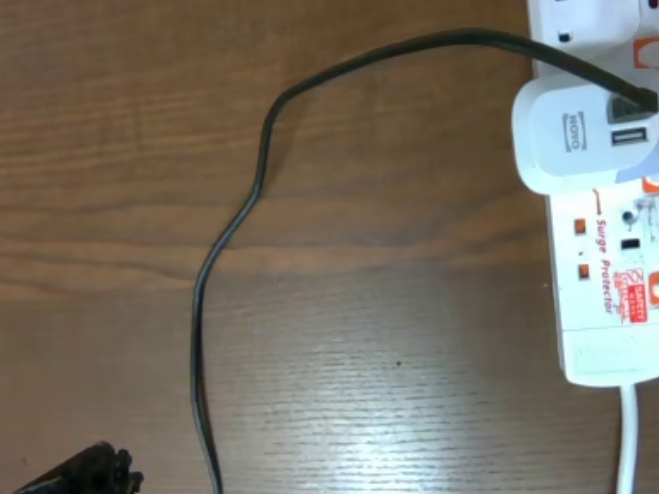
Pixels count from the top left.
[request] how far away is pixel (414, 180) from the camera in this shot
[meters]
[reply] about 0.300 m
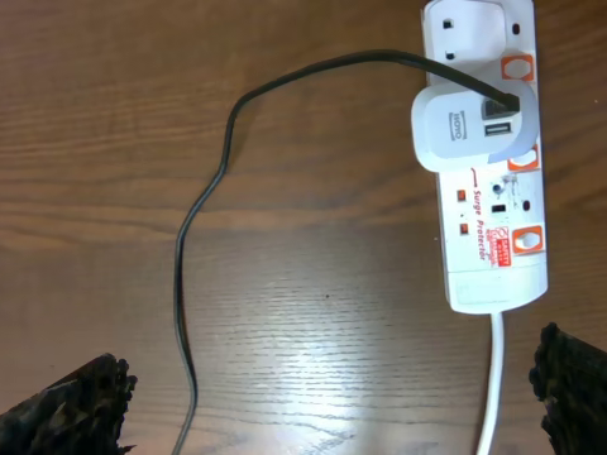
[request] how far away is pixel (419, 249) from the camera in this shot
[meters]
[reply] about 0.300 m
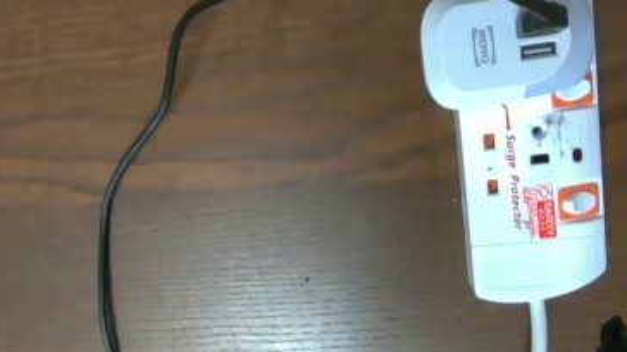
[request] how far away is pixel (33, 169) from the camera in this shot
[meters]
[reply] about 0.333 m
